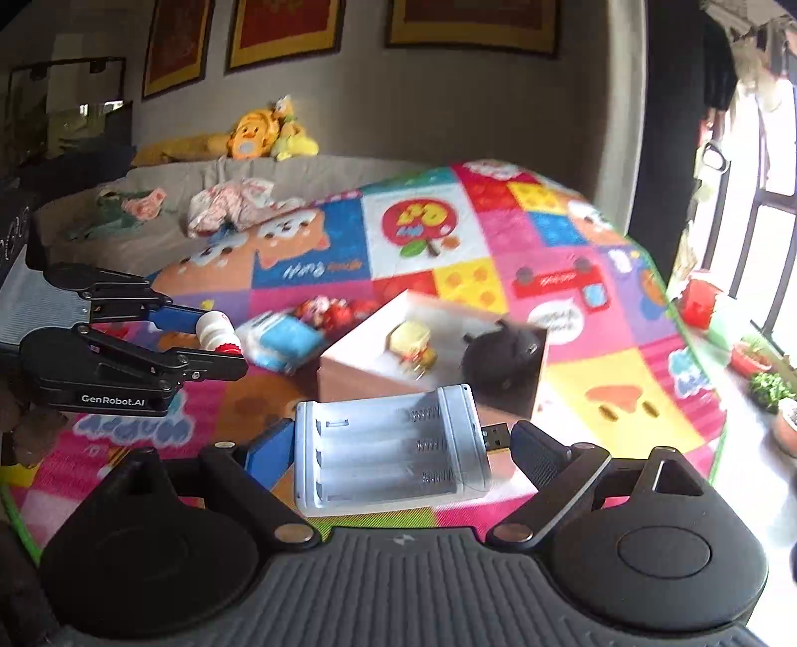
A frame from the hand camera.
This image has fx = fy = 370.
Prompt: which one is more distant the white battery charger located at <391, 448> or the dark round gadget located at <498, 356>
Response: It's the dark round gadget.

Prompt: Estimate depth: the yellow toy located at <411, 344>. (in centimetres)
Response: Looks like 46.7 cm.

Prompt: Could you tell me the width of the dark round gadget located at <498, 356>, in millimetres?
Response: About 86 mm across.

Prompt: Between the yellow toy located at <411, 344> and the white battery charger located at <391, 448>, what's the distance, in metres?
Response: Best guess: 0.353 m.

